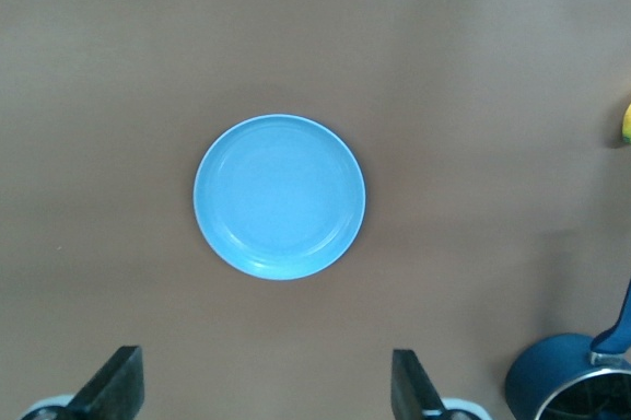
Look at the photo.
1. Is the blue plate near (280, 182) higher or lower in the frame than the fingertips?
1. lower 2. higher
2
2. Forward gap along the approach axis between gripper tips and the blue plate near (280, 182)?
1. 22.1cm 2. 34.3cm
2
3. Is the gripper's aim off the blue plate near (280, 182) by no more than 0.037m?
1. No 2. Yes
1
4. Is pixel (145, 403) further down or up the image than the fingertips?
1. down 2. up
1
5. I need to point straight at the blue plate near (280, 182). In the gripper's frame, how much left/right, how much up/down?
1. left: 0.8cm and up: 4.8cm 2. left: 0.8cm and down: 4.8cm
1
